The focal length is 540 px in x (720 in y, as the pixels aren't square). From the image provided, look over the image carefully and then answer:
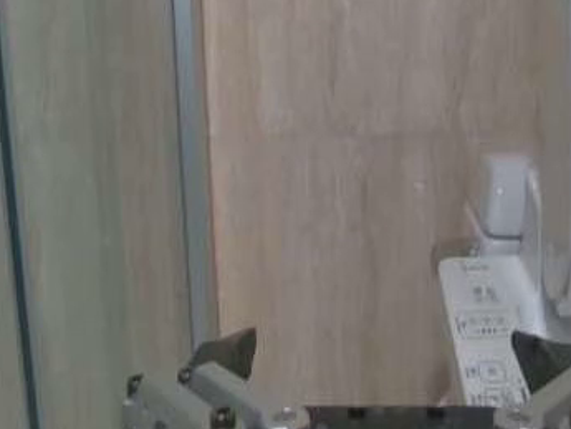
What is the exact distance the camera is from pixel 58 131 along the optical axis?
765 millimetres

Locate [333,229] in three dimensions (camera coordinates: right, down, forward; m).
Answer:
(0.073, 0.016, 0.798)

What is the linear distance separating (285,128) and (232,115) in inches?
3.05

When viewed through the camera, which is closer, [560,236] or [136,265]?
[560,236]

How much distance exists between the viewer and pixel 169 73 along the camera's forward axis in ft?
2.51

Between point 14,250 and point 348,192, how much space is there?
463 mm

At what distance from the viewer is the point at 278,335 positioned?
83.0 centimetres

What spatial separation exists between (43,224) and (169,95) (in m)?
0.20

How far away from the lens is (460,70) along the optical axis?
73.5 centimetres

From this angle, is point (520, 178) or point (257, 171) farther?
point (257, 171)

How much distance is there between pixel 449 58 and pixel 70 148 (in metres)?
0.52

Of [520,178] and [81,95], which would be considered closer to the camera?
[520,178]

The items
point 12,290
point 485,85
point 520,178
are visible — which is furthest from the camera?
point 485,85

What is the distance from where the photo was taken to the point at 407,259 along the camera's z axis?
0.79 meters

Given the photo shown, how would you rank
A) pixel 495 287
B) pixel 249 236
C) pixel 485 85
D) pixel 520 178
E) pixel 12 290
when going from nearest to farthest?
pixel 12 290 → pixel 495 287 → pixel 520 178 → pixel 485 85 → pixel 249 236

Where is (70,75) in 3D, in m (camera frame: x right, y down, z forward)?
(-0.279, -0.139, 0.752)

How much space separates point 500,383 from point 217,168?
501 millimetres

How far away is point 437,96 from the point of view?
74.5 cm

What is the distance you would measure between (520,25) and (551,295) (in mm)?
369

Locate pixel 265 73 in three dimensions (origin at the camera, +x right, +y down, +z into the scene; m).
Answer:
(-0.026, -0.152, 0.777)

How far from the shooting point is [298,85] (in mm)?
772

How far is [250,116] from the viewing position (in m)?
0.79

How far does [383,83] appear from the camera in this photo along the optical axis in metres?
0.75
